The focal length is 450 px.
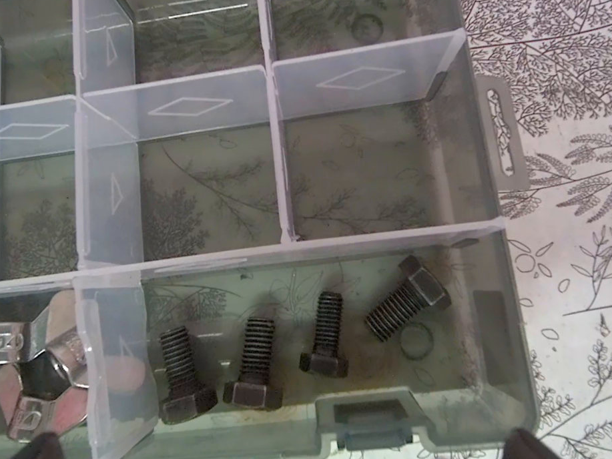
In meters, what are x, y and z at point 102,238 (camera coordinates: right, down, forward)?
(-0.079, 0.003, 0.170)

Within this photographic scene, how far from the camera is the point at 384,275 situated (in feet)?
0.677

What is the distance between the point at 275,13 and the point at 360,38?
0.147ft

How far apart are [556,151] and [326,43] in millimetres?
119

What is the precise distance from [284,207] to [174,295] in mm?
85

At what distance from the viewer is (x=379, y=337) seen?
7.63 inches

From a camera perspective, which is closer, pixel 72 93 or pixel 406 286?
pixel 406 286

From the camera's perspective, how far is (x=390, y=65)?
0.177 metres

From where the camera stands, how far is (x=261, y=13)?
16.4cm

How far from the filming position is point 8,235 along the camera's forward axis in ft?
0.710

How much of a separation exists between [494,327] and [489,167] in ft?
0.182

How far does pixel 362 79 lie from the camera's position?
0.185 metres

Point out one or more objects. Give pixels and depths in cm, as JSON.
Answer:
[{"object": "grey organiser box", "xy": [510, 368], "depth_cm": 16.3}]

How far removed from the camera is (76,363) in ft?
0.601

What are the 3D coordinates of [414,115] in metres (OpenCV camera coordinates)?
(0.051, -0.052, 0.216)

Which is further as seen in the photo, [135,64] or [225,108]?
[135,64]

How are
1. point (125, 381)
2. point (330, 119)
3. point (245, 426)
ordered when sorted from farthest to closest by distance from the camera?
point (330, 119) > point (245, 426) > point (125, 381)

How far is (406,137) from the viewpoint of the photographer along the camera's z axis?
215 millimetres
